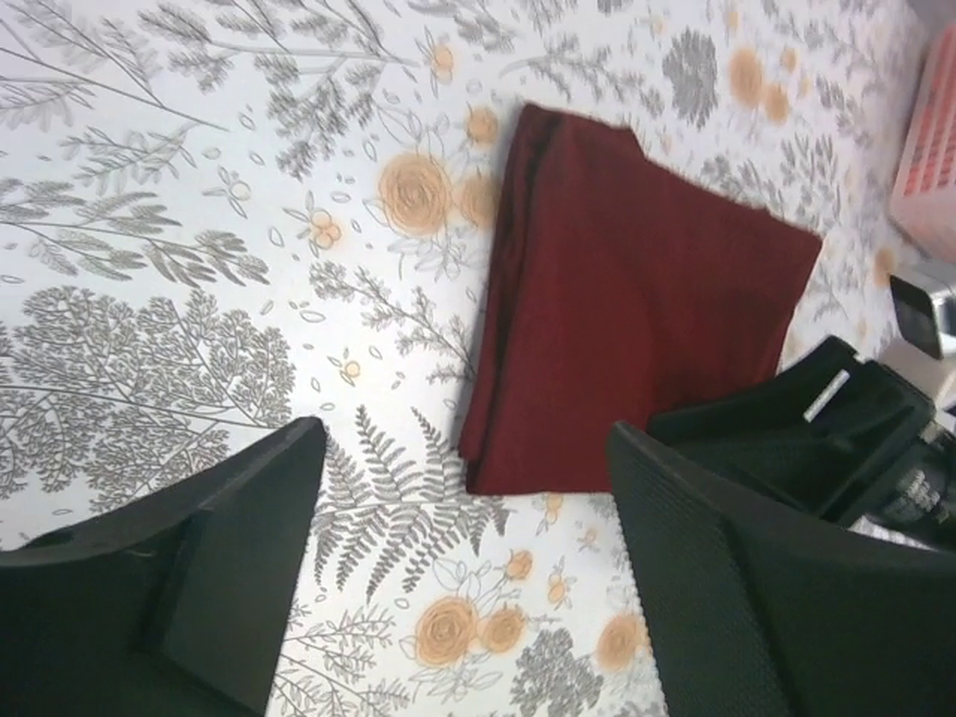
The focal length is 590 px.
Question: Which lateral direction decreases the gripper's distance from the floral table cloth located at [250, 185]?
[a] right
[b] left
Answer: [b] left

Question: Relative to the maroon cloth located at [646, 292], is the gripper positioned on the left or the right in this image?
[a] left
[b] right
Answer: [a] left

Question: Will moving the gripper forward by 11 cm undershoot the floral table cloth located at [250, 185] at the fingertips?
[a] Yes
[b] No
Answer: [a] Yes

